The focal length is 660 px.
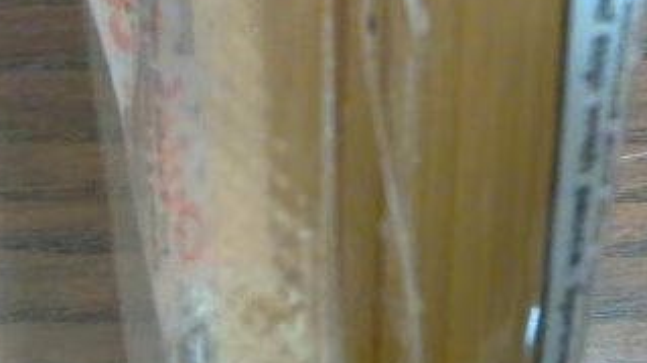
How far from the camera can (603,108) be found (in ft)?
0.331

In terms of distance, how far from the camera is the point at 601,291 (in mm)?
105

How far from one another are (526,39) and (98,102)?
0.065 m

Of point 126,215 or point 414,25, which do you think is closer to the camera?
point 414,25

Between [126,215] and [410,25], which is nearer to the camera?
[410,25]

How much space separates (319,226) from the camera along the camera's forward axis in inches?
2.57

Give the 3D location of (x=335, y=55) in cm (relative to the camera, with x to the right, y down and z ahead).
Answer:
(0.1, -1.2, 6.3)

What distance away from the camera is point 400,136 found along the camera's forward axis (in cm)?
6.4

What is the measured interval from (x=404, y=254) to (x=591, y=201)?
5.1 centimetres

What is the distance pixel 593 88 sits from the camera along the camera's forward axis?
0.329 feet

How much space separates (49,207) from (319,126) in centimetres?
5.8

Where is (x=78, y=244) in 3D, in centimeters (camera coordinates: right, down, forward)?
(-3.9, 1.0, 10.4)

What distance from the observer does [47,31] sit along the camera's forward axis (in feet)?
0.325

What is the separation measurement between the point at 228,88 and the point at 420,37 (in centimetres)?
1.9

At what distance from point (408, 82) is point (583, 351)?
2.66 inches

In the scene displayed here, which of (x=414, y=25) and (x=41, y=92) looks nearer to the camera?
(x=414, y=25)

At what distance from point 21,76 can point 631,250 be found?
9.8 centimetres

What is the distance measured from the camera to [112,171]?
0.102m

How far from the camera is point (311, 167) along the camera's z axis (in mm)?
64

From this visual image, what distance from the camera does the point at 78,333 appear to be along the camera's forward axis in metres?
0.106

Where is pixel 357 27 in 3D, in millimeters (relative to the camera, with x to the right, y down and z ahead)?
(3, -14, 62)
